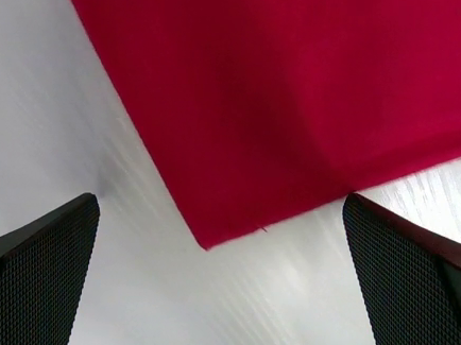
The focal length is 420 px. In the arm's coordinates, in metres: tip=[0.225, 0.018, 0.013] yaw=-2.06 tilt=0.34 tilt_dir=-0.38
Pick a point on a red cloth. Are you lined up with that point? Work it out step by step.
Red cloth: pixel (303, 51)
Going straight down, the gripper lands at: (220, 197)
Offset right in the image ≈ 0.024 m
Offset up in the image ≈ 0.055 m
Image right, in the arm's axes = (cos(yaw), sin(yaw)) = (cos(-2.06), sin(-2.06)) = (-0.470, -0.883)
Image up, in the arm's axes = (-sin(yaw), cos(yaw)) = (0.883, -0.470)
Move = offset right × image right + offset up × image up = 0.024 × (-0.470, -0.883) + 0.055 × (0.883, -0.470) = (0.037, -0.047) m
Goal = tip + move = (0.225, 0.018) + (0.037, -0.047) = (0.262, -0.029) m
Distance to move = √(0.037² + (-0.047)²) = 0.060 m
Lined up (within 0.02 m)? 0.060 ≥ 0.02, so no
